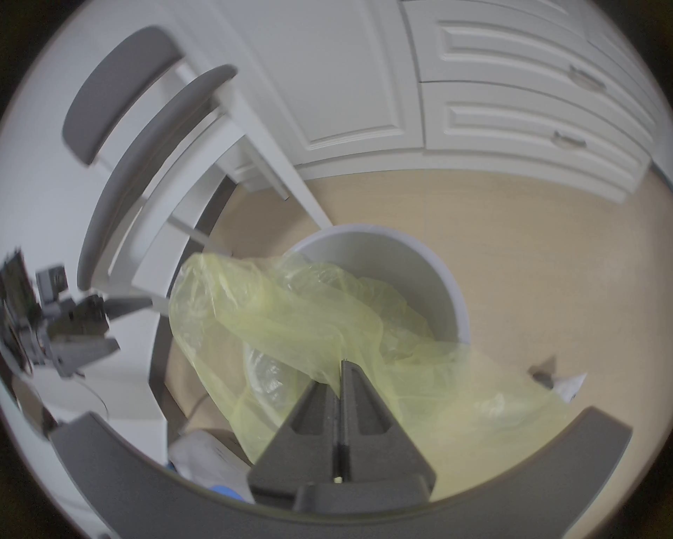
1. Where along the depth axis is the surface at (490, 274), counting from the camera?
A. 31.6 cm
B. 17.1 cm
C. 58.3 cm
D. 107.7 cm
A. 31.6 cm
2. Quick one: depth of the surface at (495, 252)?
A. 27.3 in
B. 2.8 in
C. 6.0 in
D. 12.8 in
D. 12.8 in
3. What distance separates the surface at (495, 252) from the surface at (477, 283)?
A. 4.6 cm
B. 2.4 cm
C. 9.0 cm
C. 9.0 cm
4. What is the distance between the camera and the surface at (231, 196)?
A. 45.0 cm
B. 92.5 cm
B. 92.5 cm
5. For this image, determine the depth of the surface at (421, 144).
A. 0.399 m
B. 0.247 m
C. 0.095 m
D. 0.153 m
A. 0.399 m
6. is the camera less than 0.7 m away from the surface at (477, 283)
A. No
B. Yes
B. Yes
